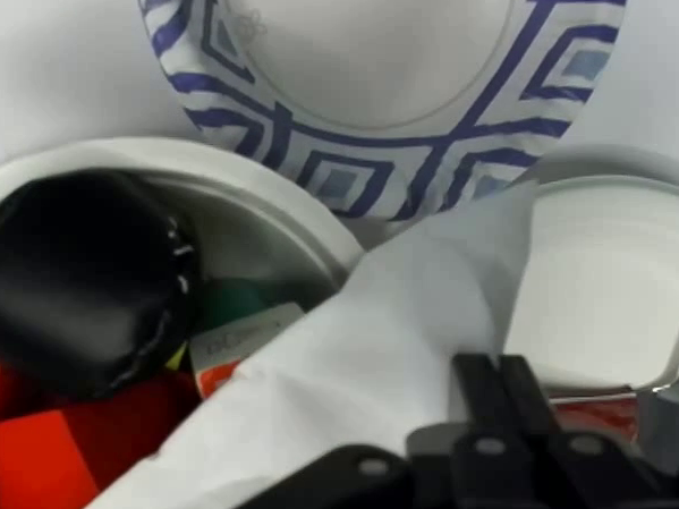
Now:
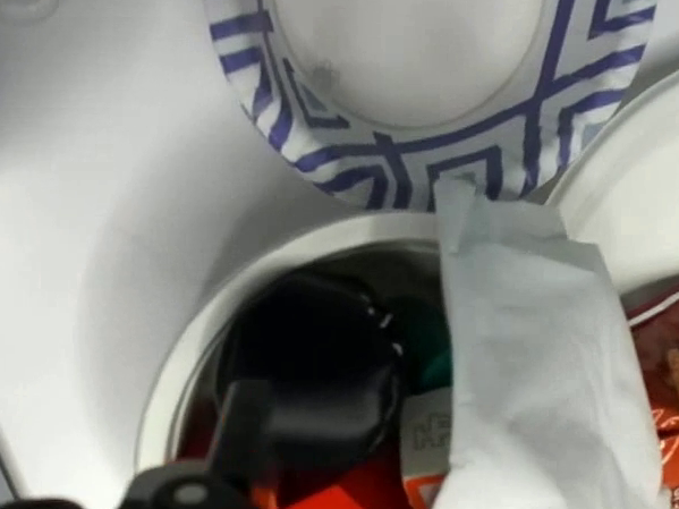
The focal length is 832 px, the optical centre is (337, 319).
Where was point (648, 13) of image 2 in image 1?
[583, 93]
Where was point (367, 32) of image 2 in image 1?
[308, 1]
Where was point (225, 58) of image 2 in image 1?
out of view
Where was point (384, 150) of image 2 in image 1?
[277, 117]
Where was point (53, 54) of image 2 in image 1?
out of view
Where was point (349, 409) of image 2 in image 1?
[97, 324]
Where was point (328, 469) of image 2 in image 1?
[57, 390]
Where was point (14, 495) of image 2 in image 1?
out of view
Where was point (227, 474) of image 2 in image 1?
on the gripper
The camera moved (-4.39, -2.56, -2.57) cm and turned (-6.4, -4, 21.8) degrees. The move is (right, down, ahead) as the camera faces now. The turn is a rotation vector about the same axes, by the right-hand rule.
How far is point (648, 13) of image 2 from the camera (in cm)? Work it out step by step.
In image 1: (583, 93)
Lens distortion: small
Corrected for the turn = (583, 93) rotated by (6.4, 4, -21.8) degrees = (531, -107)
Shift in y = -107 - 13 = -120 px
Pixels from centre = -107 - 319 = -426 px
Depth = (focal length · move down - pixels from centre · move ahead) / shift = (832 · (-2.56) - (-426) · (-2.57)) / (-120) = (-2129.92 - 1094.82) / (-120) = -3224.74 / (-120) = 26.9 cm
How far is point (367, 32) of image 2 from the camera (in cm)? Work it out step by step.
In image 1: (308, 1)
Lens distortion: small
Corrected for the turn = (308, 1) rotated by (6.4, 4, -21.8) degrees = (226, -82)
Shift in x = 226 - 367 = -141 px
Pixels from centre = 226 - 337 = -111 px
Depth = (focal length · move right - pixels from centre · move ahead) / shift = (832 · (-4.39) - (-111) · (-2.57)) / (-141) = (-3652.48 - 285.27) / (-141) = -3937.75 / (-141) = 27.9 cm
